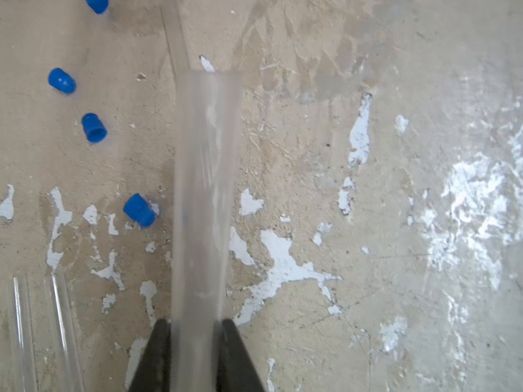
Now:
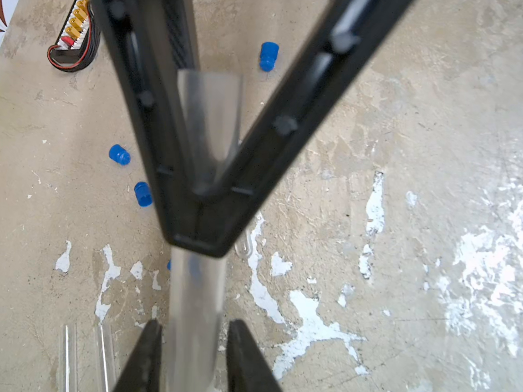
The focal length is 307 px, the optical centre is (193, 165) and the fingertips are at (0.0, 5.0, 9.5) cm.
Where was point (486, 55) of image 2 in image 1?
out of view
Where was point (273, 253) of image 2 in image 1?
[243, 190]
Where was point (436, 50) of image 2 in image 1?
out of view
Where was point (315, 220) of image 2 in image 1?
[291, 152]
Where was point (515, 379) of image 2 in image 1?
[493, 312]
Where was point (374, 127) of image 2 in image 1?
[365, 38]
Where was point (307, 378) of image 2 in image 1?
[277, 319]
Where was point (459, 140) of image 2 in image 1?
[462, 52]
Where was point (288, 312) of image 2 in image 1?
[258, 253]
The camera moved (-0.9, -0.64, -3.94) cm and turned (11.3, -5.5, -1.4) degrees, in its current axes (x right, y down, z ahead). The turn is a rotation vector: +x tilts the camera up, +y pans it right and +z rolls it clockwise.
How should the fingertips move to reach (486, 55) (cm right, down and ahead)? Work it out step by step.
Same point in image 1: out of view, so can't triangulate
Depth ≈ 20.9 cm
Right of the camera ≈ 20.0 cm
Down from the camera ≈ -7.0 cm
From the fingertips = (right, down, depth) − fingertips = (20.0, -7.0, 20.9) − (0.0, 5.0, 9.5) = (20.0, -12.0, 11.4) cm
Would closing now pinch that exact spot? no
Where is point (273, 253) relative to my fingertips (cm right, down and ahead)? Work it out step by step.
Same point in image 1: (243, 190)
Lens distortion: small
With the camera's turn undone = (243, 190) rotated by (-11.3, 5.5, 1.4) degrees = (275, 256)
Parallax in y = 256 − 253 = 3 px, too small to triangulate
Depth ≈ 23.1 cm
Right of the camera ≈ 6.0 cm
Down from the camera ≈ 6.2 cm
From the fingertips = (right, down, depth) − fingertips = (6.0, 6.2, 23.1) − (0.0, 5.0, 9.5) = (6.0, 1.2, 13.6) cm
Would closing now pinch that exact spot? no
